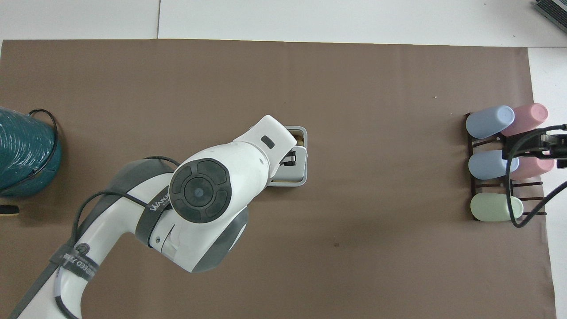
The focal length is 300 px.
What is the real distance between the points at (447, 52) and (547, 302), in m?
0.755
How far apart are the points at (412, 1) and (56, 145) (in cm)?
115.3
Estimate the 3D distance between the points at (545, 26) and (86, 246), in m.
1.307
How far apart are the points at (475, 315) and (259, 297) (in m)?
0.589
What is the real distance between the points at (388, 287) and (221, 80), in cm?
76.2
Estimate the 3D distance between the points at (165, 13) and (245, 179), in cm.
81.3
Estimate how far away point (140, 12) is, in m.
0.942
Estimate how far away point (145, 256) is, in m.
0.827
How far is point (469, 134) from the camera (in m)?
0.872
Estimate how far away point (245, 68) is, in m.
0.923
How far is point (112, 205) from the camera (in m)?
0.382
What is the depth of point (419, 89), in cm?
91.5
